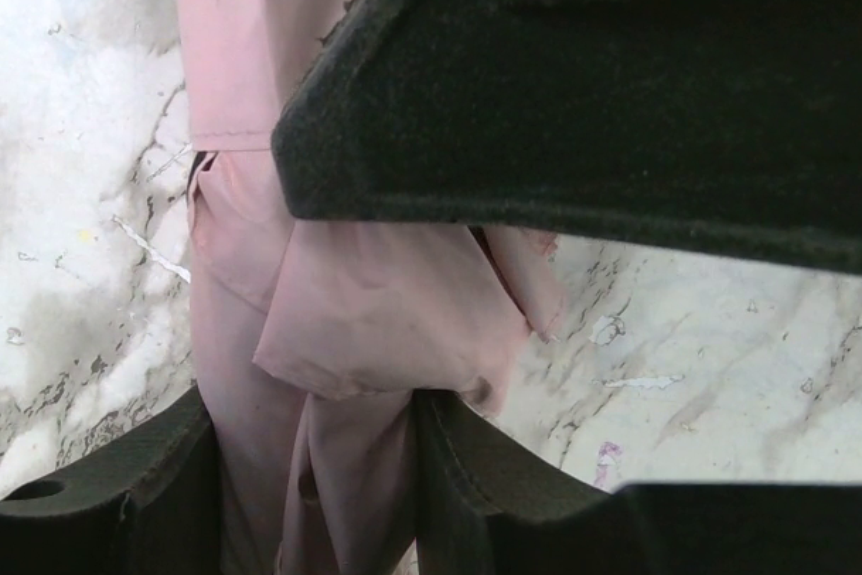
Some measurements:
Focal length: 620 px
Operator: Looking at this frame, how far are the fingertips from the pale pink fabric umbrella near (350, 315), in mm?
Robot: About 61 mm.
